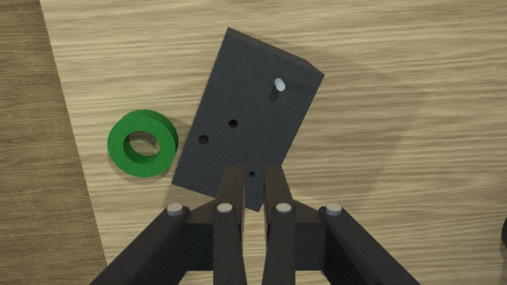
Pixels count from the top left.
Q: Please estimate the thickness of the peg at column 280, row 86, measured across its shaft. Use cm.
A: 0.6
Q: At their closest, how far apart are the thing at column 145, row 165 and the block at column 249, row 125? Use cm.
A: 0.5
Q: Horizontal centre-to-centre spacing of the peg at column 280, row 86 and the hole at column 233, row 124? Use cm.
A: 4.4
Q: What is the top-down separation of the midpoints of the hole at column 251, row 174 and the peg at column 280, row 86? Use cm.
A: 7.3
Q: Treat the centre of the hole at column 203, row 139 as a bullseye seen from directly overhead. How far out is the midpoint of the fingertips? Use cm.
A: 3.9
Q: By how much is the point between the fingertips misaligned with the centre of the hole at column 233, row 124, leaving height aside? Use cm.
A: 1.5
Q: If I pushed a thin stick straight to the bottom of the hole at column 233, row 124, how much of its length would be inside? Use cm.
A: 1.0
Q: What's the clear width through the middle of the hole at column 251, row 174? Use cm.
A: 0.5
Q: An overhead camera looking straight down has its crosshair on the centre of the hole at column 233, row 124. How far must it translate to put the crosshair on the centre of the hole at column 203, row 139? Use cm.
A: 2.5
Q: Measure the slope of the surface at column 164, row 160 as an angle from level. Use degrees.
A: 0
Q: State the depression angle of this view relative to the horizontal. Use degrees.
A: 68
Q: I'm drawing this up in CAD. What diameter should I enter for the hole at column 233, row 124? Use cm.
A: 0.7
